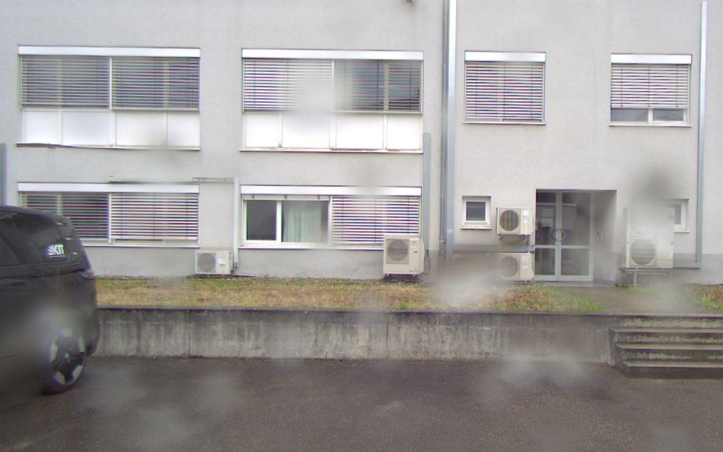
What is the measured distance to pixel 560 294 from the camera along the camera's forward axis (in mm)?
8834

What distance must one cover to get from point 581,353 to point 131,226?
1082 centimetres

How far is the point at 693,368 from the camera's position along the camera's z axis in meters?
6.17

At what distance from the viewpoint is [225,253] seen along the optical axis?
42.8 ft

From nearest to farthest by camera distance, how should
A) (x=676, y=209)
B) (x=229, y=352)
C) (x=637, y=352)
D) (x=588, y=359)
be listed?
(x=637, y=352)
(x=588, y=359)
(x=229, y=352)
(x=676, y=209)

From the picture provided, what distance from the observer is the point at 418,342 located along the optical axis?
24.1ft

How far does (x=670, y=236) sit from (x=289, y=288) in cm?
888

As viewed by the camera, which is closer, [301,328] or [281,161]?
[301,328]

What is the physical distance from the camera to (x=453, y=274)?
40.2ft

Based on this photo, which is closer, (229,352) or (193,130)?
(229,352)

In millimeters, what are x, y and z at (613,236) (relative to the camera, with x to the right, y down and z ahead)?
(5951, 223, 12341)

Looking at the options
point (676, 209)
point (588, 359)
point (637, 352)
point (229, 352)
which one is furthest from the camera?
point (676, 209)

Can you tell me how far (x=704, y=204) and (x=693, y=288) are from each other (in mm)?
3533

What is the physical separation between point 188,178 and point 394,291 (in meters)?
6.46

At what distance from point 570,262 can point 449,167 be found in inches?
222

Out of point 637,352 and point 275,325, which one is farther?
point 275,325

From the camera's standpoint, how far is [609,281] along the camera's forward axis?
1197 cm

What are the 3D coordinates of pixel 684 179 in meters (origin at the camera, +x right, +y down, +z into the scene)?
(7.61, -1.07, 12.19)

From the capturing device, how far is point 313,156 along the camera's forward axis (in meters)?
13.2

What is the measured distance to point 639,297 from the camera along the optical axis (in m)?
8.67

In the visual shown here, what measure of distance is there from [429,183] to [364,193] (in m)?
1.55

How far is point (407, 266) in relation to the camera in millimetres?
12405

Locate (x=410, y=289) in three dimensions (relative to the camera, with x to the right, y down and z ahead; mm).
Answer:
(879, 1087, 9723)
